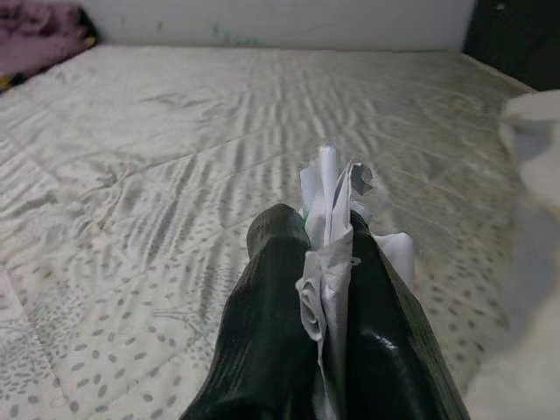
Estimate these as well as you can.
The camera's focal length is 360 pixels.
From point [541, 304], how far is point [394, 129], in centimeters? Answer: 46.6
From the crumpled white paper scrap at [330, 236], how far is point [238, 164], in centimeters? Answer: 47.6
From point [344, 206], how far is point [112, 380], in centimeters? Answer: 26.4
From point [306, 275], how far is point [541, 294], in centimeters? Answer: 27.2
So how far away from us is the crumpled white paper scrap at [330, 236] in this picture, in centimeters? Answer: 7.3
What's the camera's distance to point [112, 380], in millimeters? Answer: 263
